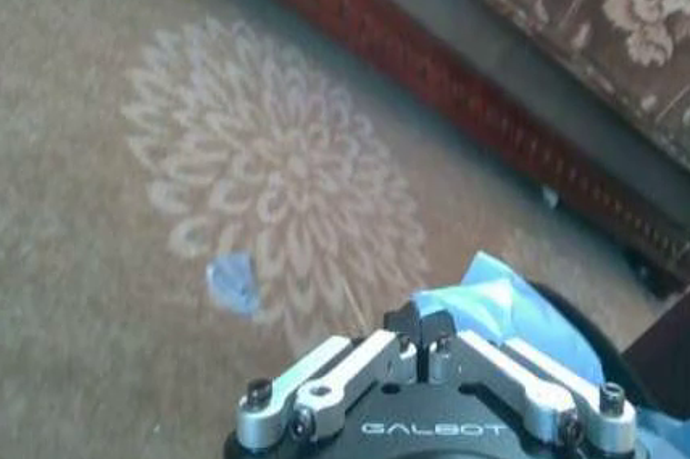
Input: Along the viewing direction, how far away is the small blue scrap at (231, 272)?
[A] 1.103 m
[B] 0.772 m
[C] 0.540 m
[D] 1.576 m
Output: [C] 0.540 m
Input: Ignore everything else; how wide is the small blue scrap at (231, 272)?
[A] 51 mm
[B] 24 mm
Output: [A] 51 mm
